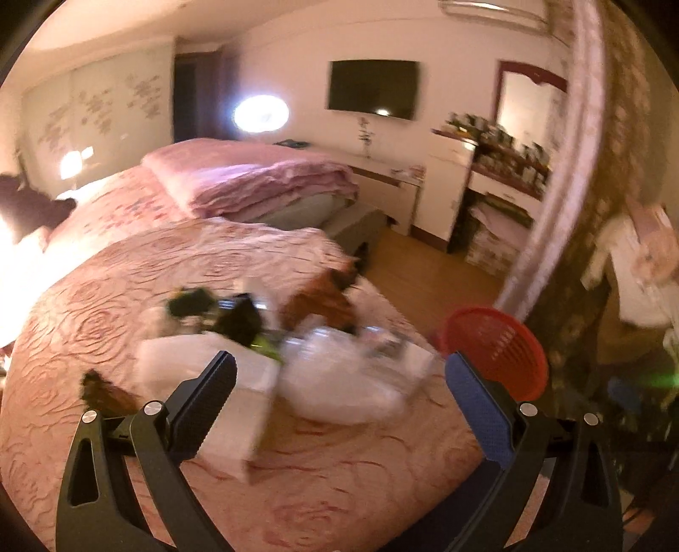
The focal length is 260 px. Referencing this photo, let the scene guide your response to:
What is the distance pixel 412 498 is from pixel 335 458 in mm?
74

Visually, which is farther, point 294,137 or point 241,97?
point 241,97

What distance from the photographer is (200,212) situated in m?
0.770

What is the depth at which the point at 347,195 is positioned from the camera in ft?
4.364

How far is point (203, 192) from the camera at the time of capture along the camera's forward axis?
2.517 ft

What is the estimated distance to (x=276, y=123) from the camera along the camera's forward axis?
100.8cm

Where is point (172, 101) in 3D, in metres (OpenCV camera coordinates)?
(-2.294, -2.476, 2.379)

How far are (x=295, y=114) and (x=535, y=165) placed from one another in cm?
248.1

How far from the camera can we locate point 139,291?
296 mm

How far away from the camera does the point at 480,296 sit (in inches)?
53.60

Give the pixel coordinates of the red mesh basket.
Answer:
(497, 348)

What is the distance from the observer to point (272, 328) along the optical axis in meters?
0.265

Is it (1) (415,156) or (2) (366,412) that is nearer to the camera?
(2) (366,412)

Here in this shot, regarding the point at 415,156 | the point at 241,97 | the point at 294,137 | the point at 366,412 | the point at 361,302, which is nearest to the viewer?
the point at 366,412

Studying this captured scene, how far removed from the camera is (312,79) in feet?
6.985

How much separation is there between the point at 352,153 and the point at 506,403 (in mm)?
2574

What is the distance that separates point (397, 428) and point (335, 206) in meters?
1.183

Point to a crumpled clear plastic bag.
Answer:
(340, 374)

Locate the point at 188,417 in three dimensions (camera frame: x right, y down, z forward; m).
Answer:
(-0.047, 0.042, 0.064)
